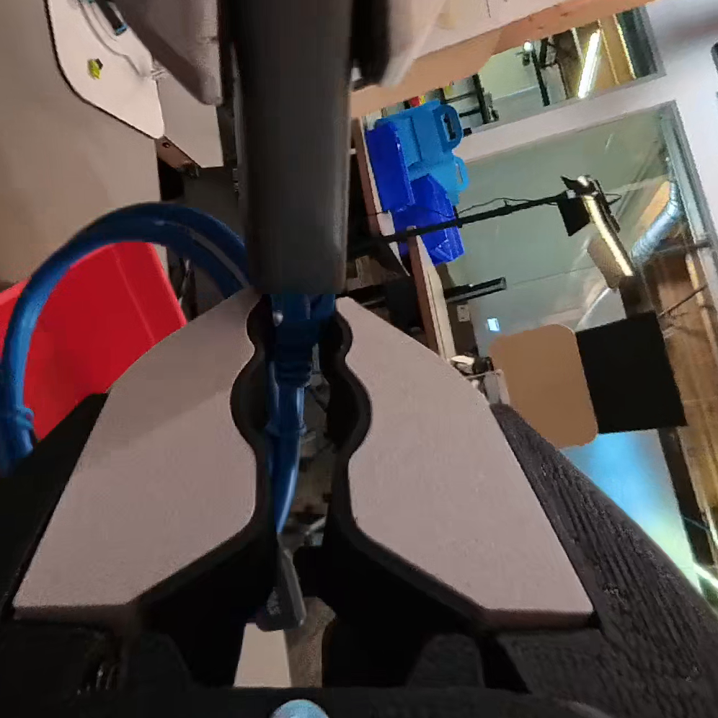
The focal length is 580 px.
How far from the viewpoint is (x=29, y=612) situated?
0.062 m

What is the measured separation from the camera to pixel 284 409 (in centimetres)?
12.9

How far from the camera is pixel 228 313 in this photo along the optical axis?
0.114 m

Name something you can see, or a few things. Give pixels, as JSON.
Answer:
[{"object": "single blue cable", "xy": [290, 399]}]

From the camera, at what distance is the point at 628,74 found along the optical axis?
410.9cm

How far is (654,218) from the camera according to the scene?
404.1cm

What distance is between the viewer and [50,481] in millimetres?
77

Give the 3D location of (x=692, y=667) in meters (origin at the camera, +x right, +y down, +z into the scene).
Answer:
(0.033, 0.031, 0.064)

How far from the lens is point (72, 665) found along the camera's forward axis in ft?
0.189

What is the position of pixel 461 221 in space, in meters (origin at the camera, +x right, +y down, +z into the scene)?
(0.293, -0.413, 1.745)

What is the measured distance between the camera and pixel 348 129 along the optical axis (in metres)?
0.094
